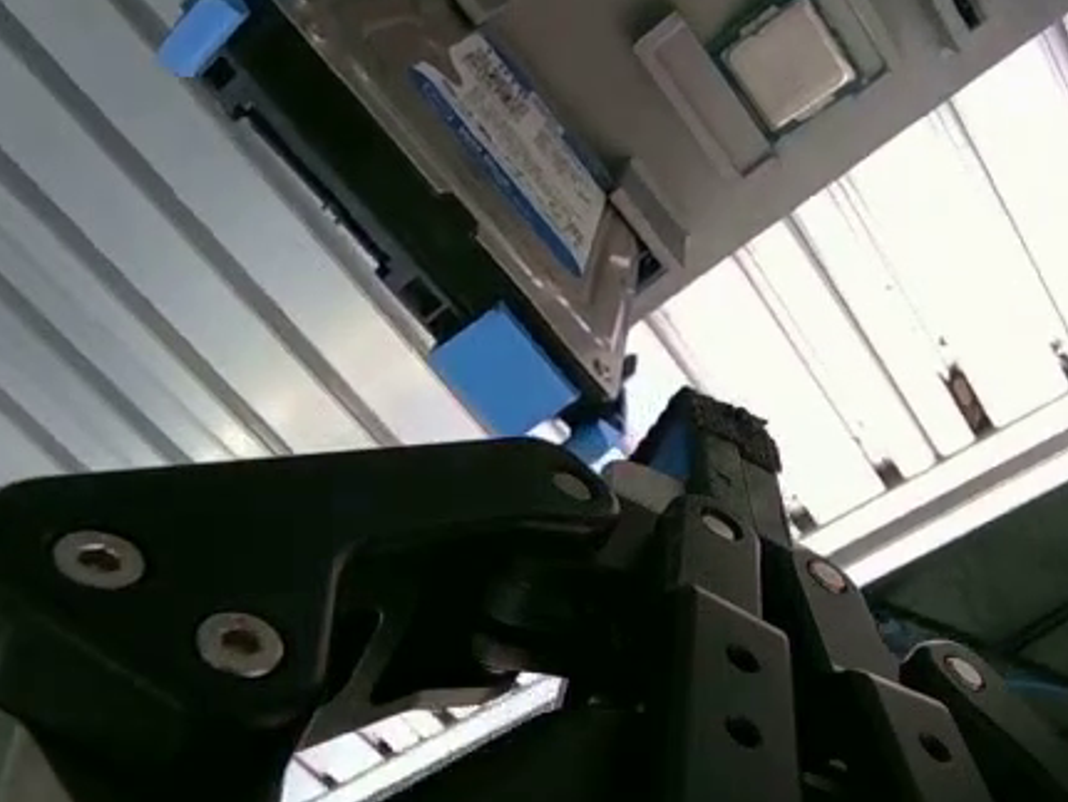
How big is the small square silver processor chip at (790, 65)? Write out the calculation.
Physical span ≈ 3.3 cm
Edge pixels: (758, 18), (819, 108)
Span in the image = √((819 − 758)² + (108 − 18)²) = 109 px
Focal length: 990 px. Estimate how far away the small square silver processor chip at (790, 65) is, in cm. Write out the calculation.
Distance = focal length × physical span / span in the image = 990 × 3.3 / 109 = 30.0 cm
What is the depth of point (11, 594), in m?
0.070
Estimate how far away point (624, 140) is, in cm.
32.5
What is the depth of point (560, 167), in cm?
27.6
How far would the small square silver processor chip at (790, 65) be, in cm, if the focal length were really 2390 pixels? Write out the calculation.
Distance = focal length × physical span / span in the image = 2390 × 3.3 / 109 = 72.4 cm
